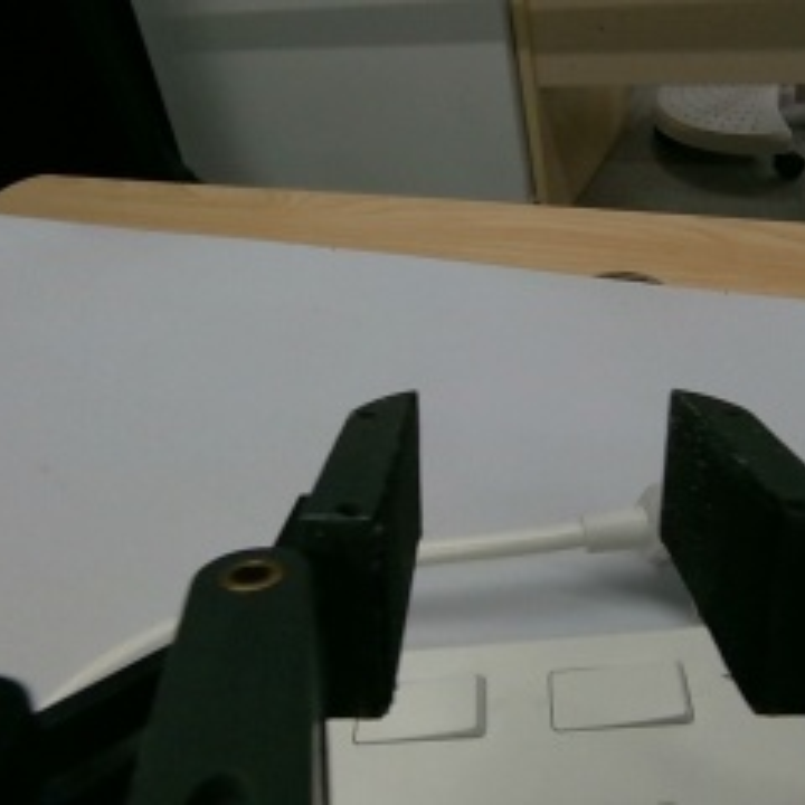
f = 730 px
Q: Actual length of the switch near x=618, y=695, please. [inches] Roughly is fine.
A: 1 in.
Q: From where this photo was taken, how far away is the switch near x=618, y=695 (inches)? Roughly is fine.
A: 6 in.
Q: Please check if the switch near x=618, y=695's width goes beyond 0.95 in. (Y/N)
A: N.
